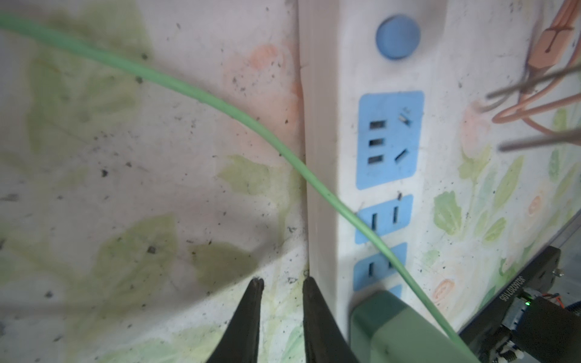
How far off is the green adapter at (392,329) from whoever took this picture in metres? Use a full sentence.
Measured from the camera, the green adapter at (392,329) is 0.084m away.
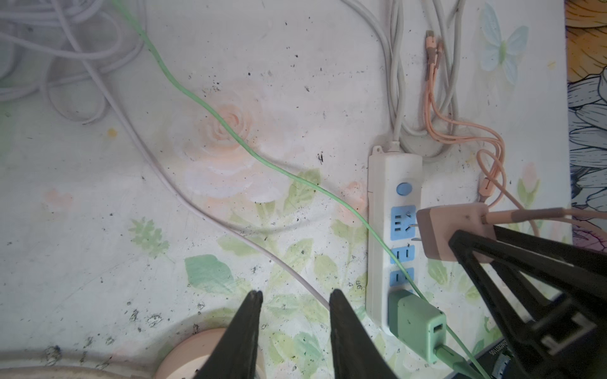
How far off is the point at (250,51) from whoever took this picture in metres? Use a full sentence.
Measured from the camera, the point at (250,51) is 0.198m away.
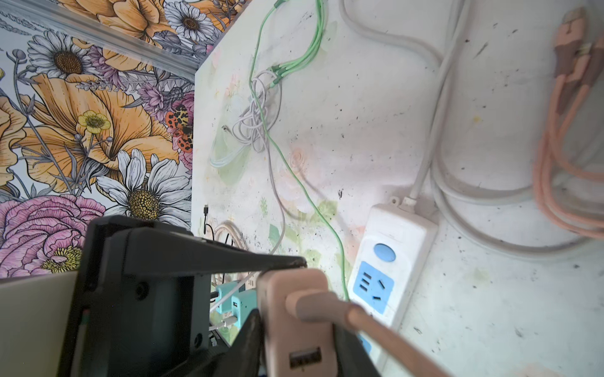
How far off is the white power strip at (392,261) from whoever took this picture in metres? Use a full sentence.
Measured from the camera, the white power strip at (392,261) is 0.184m away.
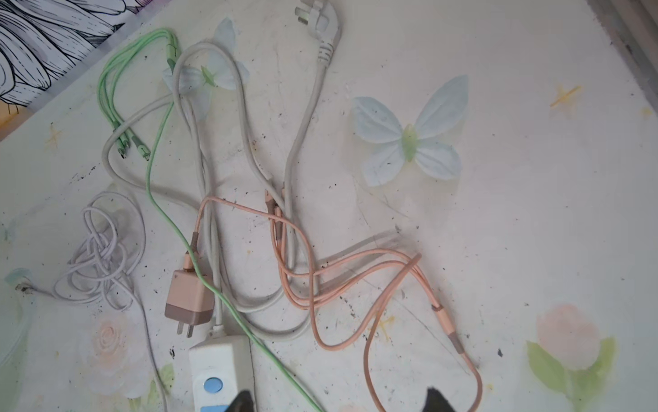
How far off is the strip at (218,363) from whoever took this picture in metres? Use a full sentence.
Measured from the camera, the strip at (218,363) is 0.274m away.
